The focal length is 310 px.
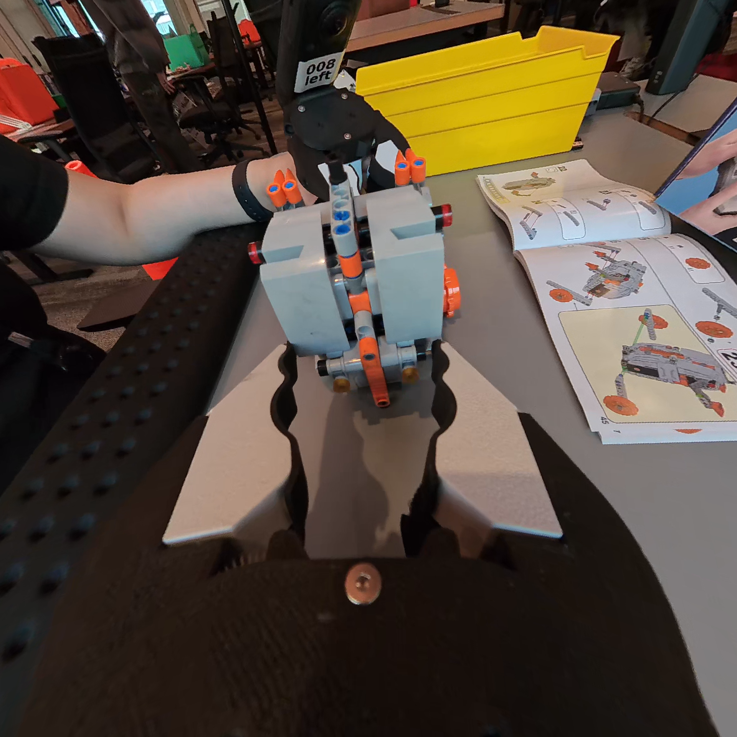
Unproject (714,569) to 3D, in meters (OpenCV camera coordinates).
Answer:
(0.138, 0.080, 0.124)

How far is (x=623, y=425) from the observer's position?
16.4cm

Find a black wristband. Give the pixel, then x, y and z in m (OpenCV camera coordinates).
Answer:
(243, 196), at (-0.135, -0.187, 0.335)

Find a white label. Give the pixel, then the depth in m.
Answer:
(319, 73), 0.235 m

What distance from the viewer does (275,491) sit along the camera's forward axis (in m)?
0.069

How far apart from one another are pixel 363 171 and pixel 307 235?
0.205 meters

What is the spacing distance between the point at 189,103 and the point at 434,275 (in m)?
4.480

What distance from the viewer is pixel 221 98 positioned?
3.402m

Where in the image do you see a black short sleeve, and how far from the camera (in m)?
(28, 191), 0.294 m

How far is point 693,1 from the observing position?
41.3cm

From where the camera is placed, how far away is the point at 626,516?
14.0 cm

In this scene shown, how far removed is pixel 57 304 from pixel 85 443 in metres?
2.357

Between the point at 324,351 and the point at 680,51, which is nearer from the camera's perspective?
the point at 324,351

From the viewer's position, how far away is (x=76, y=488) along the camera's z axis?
0.172 meters

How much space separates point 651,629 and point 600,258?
268 millimetres

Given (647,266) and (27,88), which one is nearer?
(647,266)

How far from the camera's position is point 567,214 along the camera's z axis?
10.88 inches

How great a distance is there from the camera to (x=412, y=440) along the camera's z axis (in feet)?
0.595

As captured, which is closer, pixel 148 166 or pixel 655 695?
pixel 655 695

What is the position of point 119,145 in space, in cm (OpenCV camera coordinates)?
(-147.8, -132.7, 183.8)
